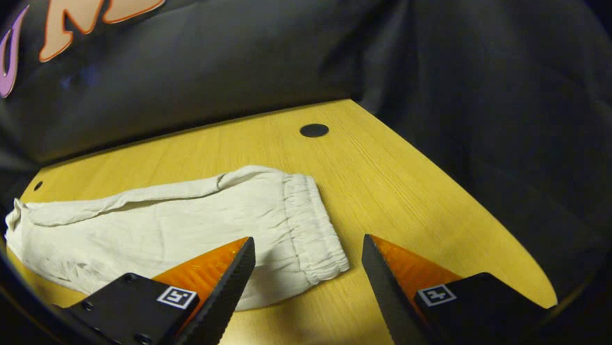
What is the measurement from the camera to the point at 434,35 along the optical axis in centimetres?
44.3

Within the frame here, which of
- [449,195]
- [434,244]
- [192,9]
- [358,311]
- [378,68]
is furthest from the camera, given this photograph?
[378,68]

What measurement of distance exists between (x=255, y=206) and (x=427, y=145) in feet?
2.02

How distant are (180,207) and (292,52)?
0.41 metres

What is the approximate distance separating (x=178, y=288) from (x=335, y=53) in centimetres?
55.0

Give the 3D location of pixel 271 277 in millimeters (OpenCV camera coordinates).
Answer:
(-27, 96, 159)

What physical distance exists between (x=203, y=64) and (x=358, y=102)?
41.1 centimetres

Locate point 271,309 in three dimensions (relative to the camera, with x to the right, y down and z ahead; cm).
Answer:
(-2.7, 12.7, 14.8)

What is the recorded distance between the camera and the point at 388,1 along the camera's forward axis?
0.40m

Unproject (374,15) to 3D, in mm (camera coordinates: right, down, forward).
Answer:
(177, -446, 415)

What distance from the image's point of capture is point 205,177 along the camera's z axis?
31.1 centimetres

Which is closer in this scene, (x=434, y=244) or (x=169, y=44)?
(x=434, y=244)

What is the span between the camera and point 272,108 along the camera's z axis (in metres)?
0.51

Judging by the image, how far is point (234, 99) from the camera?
0.46 meters

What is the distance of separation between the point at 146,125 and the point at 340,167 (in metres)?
0.47

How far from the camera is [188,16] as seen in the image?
12.08 inches

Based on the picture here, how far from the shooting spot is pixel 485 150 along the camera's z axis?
0.46 meters

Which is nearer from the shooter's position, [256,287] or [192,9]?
[256,287]

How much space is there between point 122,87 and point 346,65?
0.56 m

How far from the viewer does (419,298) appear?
7.0cm

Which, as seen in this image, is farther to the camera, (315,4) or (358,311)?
(315,4)

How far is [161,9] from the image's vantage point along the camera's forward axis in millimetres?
271

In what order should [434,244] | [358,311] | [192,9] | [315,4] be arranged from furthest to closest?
[315,4]
[192,9]
[434,244]
[358,311]
